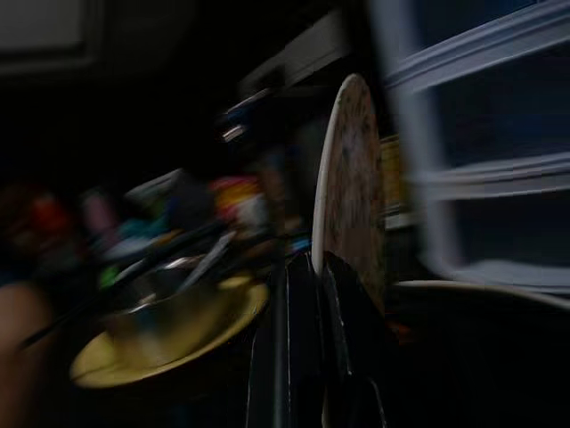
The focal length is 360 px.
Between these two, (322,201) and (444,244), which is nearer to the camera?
(322,201)

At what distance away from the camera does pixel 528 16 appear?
0.275 meters

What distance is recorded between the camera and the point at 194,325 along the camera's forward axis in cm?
33.9

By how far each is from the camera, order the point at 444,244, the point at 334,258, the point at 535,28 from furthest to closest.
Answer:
1. the point at 444,244
2. the point at 535,28
3. the point at 334,258

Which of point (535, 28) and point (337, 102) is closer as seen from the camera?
point (337, 102)

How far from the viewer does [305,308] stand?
0.256 feet

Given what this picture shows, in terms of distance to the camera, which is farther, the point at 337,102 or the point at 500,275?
the point at 500,275

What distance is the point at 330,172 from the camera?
0.396 feet

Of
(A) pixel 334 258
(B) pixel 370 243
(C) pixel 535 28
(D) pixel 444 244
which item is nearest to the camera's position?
(A) pixel 334 258

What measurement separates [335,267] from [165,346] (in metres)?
0.291

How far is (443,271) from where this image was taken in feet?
1.170

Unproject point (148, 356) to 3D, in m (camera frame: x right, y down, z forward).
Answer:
(-0.125, 0.136, 0.328)

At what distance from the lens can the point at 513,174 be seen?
1.006ft

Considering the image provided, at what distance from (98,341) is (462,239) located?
39.4cm

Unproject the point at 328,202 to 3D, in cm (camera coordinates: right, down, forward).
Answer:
(1.4, -0.2, 11.7)

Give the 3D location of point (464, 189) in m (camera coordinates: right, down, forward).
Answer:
(0.168, -0.017, 0.333)

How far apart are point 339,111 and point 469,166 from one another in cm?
23.6

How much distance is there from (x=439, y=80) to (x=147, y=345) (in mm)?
359

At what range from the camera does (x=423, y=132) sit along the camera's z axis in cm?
34.3

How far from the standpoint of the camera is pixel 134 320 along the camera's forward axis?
0.326m

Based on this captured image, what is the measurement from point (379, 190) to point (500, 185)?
0.170 metres

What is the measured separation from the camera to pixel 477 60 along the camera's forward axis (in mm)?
303

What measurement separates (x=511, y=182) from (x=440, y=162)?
6.1cm
